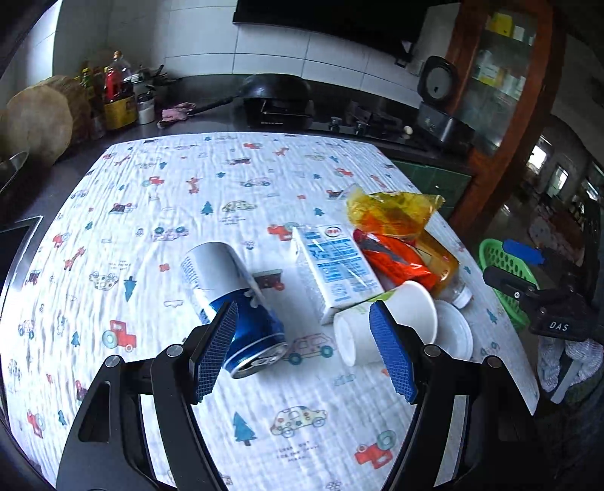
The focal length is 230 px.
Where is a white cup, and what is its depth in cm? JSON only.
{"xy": [413, 312], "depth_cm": 18.2}
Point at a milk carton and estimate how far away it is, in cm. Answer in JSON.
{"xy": [332, 268], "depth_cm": 23.2}
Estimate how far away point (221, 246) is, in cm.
20.0
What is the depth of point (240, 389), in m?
0.17
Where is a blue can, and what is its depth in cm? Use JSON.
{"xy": [256, 324], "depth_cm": 15.7}
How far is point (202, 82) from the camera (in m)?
0.78
